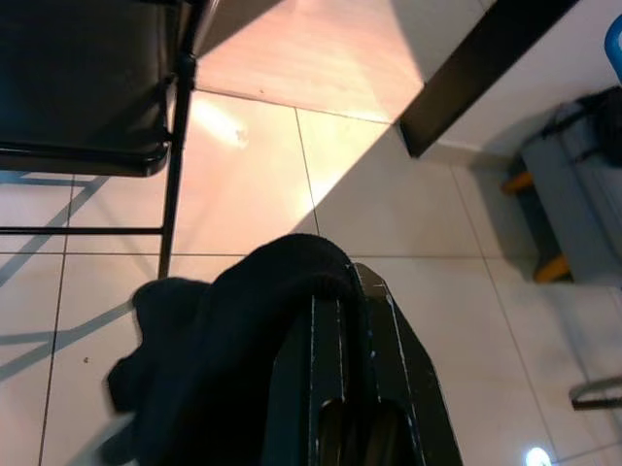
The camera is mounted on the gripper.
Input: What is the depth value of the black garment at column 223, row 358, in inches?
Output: Roughly 3.6 inches.
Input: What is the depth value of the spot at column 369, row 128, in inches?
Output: Roughly 47.4 inches.
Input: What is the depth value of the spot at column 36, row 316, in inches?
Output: Roughly 27.4 inches.
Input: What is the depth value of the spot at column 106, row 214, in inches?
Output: Roughly 31.6 inches.
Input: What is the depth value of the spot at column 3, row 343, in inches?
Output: Roughly 26.1 inches.
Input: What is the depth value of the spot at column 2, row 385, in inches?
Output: Roughly 25.1 inches.
